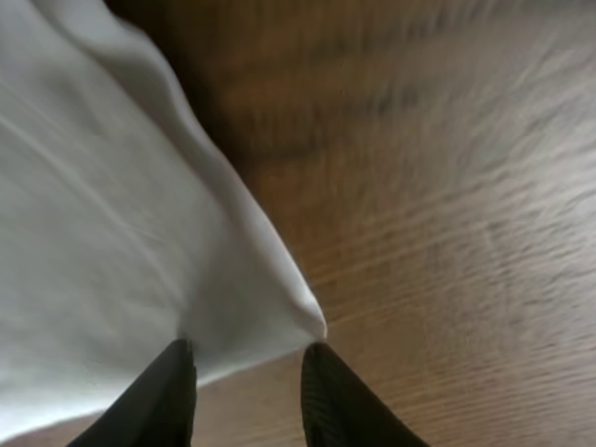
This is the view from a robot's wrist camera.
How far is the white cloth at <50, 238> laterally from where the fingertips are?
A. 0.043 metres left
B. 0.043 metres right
A
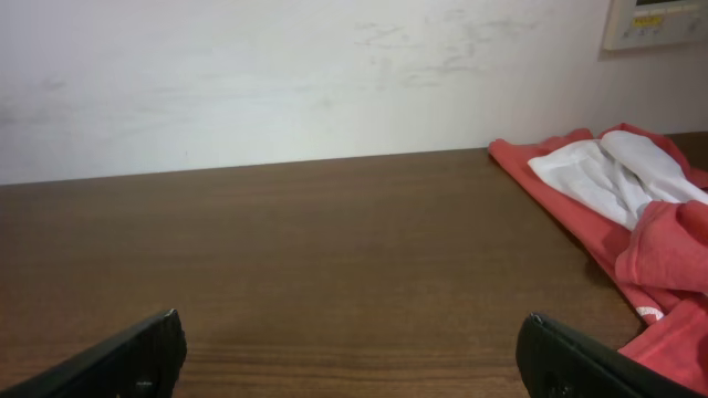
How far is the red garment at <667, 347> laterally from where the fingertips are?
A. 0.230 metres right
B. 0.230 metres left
A
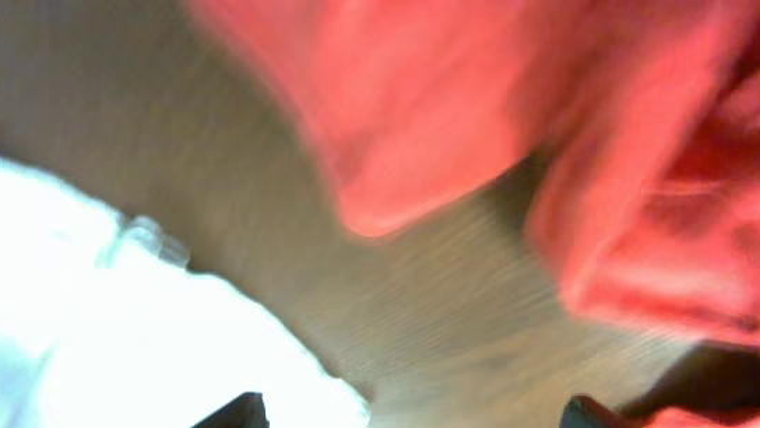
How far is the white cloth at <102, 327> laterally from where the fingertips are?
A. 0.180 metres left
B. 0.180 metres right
A
